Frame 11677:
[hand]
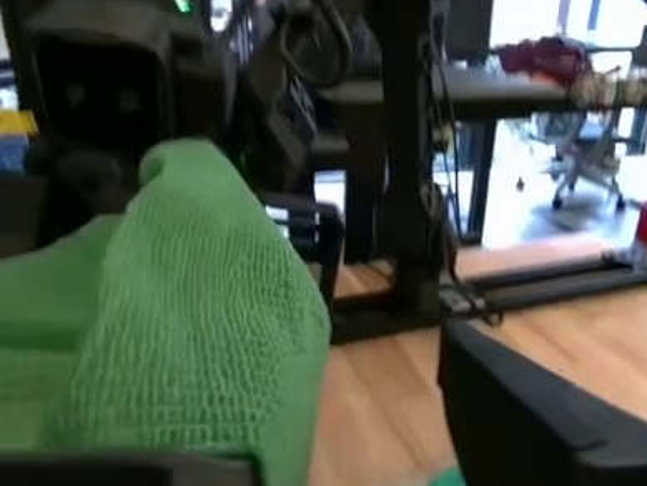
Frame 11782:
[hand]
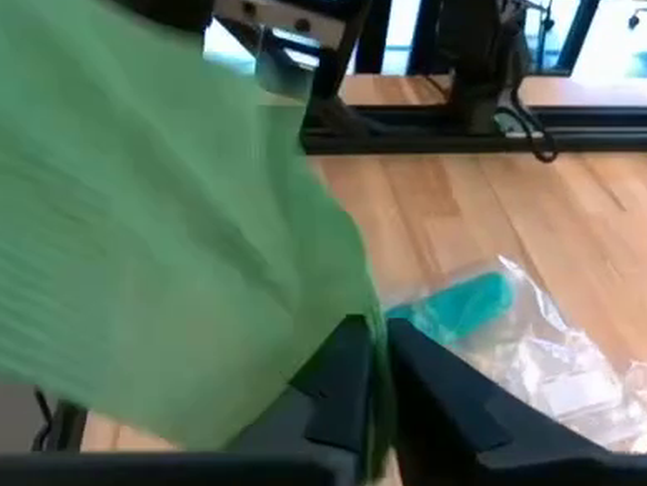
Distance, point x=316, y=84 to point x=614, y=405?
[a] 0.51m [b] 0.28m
b
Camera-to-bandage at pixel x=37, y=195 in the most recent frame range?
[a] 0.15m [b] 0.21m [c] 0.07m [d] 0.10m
d
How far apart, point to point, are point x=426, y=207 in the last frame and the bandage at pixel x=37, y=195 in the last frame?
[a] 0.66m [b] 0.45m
b
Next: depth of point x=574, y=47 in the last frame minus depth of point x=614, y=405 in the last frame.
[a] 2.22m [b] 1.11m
a
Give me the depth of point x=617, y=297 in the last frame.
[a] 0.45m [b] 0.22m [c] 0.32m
a
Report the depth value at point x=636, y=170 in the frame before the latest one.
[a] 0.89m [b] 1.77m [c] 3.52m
c
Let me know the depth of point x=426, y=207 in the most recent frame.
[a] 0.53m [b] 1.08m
a
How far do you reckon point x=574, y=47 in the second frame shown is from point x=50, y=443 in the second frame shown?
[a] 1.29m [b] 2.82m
b
